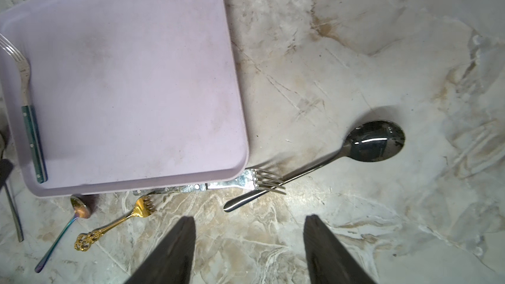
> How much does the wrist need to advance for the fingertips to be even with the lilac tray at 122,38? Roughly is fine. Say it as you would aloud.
Eight inches
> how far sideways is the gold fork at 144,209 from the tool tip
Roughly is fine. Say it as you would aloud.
Six inches left
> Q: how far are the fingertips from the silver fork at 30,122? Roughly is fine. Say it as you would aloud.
Sixteen inches
